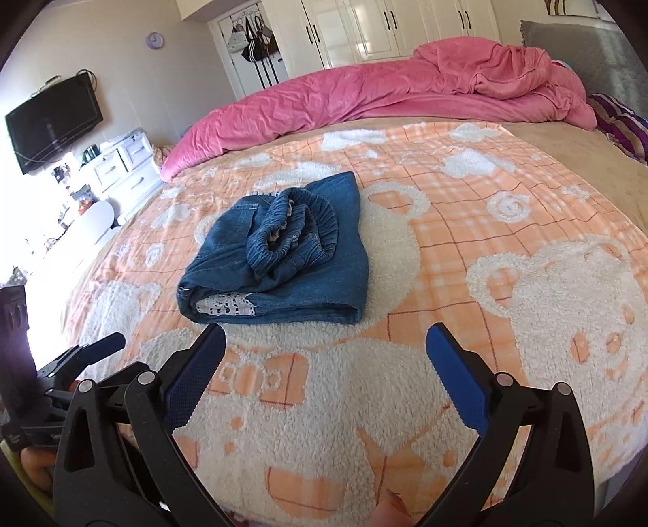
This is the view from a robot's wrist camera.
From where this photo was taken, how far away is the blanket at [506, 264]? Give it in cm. 18.9
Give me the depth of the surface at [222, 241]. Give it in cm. 24.8
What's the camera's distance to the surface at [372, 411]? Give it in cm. 14.1
